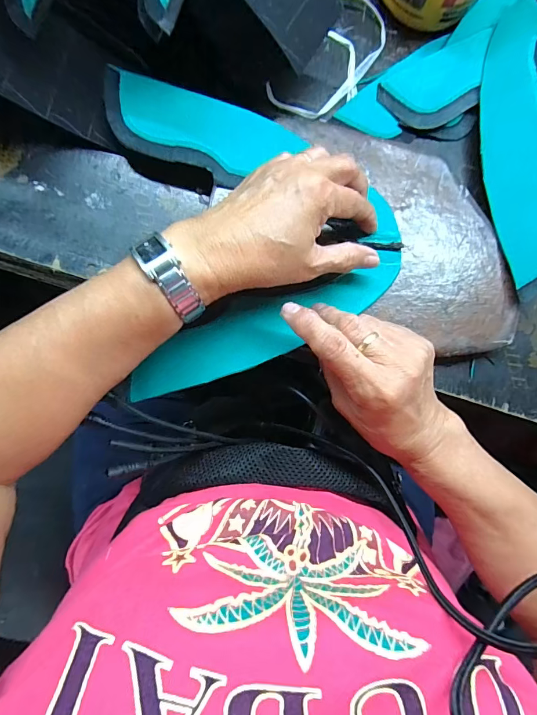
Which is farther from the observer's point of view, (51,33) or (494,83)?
(494,83)

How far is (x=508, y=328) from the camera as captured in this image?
33.0 cm

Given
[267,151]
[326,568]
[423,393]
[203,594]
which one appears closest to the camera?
[203,594]

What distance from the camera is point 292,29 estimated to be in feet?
0.90

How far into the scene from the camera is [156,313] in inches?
9.16

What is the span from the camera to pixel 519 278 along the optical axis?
0.32m

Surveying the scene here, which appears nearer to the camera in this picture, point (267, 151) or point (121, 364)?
point (121, 364)

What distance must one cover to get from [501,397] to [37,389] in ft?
1.18

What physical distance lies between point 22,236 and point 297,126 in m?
0.24

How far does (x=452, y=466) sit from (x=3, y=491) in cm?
29.9

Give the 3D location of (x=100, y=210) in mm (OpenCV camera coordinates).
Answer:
(-136, -120, 314)

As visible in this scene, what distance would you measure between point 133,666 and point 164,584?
36 millimetres

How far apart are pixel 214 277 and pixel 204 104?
7.00 inches

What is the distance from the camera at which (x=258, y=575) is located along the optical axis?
0.705 feet

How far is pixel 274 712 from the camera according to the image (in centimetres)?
16.1

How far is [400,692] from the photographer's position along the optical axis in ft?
0.55

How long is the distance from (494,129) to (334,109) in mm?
138

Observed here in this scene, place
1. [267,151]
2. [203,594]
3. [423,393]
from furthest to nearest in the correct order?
1. [267,151]
2. [423,393]
3. [203,594]

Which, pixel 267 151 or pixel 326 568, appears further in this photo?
pixel 267 151

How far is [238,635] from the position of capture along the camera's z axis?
0.583 feet

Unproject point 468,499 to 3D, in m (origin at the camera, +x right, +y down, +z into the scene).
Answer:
(0.144, 0.103, 0.280)

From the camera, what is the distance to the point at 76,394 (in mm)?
234

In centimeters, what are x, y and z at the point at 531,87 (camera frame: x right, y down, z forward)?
(22.1, -22.7, 32.5)
